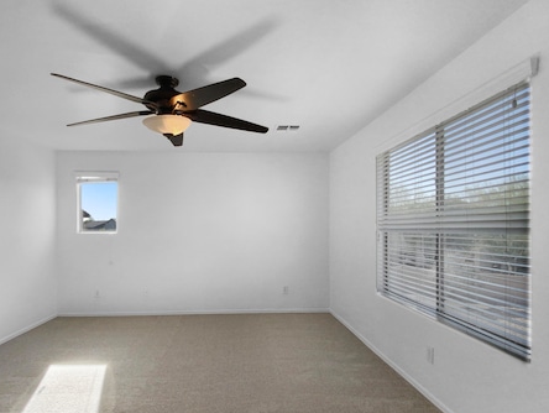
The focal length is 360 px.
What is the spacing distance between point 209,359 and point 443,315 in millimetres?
2217

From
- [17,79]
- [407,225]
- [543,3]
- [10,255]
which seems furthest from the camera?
[10,255]

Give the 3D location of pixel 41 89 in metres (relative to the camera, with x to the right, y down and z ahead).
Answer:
(-1.96, -0.97, 2.95)

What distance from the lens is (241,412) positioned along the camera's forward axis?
2547mm

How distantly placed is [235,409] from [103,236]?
379 centimetres

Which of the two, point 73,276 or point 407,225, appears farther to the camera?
point 73,276

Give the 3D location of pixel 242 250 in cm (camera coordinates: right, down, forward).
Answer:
(-51, 70, 561)

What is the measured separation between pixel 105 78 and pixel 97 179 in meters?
3.13

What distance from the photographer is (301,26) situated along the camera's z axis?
7.07 feet

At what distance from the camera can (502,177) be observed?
2.22 meters

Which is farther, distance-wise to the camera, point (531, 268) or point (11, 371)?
point (11, 371)

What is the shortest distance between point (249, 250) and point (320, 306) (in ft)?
4.67

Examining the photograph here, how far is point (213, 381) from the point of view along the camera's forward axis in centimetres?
307

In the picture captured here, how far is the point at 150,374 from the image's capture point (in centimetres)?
319

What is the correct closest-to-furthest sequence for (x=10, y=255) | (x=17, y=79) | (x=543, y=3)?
(x=543, y=3) < (x=17, y=79) < (x=10, y=255)

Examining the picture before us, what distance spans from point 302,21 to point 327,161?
376 centimetres

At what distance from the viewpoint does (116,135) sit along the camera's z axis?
447 cm

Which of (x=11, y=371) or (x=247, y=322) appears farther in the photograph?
(x=247, y=322)

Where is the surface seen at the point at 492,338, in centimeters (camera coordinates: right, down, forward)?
(132, 81, 229)

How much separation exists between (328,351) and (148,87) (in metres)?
3.14

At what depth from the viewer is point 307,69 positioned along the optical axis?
2.74m

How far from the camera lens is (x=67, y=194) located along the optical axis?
17.6ft

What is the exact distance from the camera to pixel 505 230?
2192 millimetres
